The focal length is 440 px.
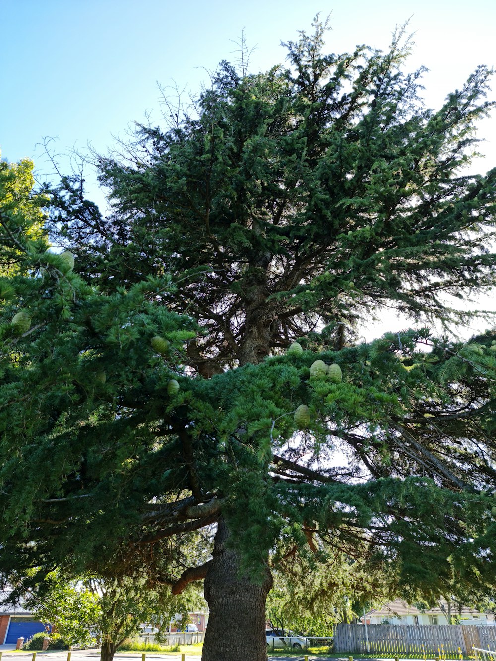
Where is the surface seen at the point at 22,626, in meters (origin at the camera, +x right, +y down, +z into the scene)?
(-18.68, 24.54, 36.44)

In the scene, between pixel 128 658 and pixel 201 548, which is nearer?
pixel 201 548

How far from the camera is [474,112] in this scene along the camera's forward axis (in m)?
6.31

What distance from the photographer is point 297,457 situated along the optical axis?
7.13 m

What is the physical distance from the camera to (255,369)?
373cm

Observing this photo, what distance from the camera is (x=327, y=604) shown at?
802 centimetres

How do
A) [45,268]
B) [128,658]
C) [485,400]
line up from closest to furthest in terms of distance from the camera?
[45,268] → [485,400] → [128,658]

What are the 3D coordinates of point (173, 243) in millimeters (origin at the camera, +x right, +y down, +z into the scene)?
(-1125, -1317, 6672)

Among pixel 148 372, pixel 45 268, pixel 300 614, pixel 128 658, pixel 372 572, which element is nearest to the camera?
pixel 45 268

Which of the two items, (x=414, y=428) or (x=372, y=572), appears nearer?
(x=414, y=428)

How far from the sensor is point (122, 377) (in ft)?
10.4

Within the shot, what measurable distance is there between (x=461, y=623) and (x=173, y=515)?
22701 mm

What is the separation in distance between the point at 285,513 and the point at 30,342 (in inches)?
102

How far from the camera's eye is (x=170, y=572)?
7.79 meters

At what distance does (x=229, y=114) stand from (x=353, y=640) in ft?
83.8

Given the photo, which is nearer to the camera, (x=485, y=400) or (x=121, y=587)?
(x=485, y=400)

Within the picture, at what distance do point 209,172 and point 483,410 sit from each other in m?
4.33

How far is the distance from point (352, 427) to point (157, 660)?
24.4 meters

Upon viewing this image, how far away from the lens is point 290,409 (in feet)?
10.9

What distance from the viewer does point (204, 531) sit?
888 centimetres

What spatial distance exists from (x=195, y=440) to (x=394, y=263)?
152 inches

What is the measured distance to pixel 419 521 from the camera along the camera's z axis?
14.7ft

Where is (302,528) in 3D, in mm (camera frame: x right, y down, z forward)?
(556, 2027, 4504)
